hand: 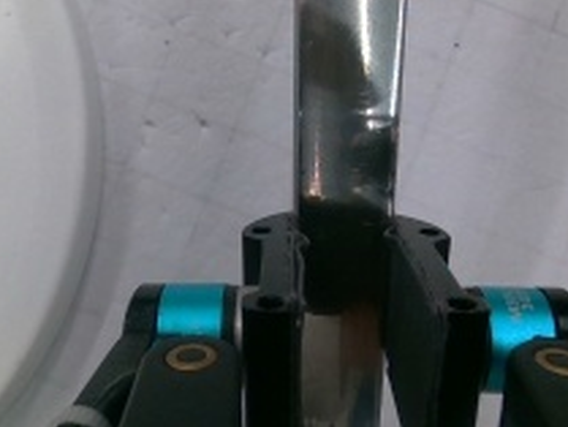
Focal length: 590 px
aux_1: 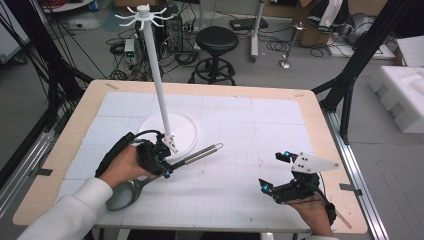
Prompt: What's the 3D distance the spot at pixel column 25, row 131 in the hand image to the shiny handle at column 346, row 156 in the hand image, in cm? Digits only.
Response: 9.0

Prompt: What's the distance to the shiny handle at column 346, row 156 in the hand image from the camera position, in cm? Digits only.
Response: 9.4

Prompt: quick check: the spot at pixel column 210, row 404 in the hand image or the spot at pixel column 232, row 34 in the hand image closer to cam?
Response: spot at pixel column 210, row 404 in the hand image

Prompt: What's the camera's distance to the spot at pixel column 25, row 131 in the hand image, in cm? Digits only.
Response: 14.5

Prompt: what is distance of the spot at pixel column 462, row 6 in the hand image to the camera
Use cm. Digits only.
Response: 16.3

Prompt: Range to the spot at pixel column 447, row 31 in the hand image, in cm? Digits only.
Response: 16.3

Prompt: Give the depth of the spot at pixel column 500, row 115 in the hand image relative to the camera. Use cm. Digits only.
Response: 16.2

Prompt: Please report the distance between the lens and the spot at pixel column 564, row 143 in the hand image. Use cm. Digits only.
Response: 16.2

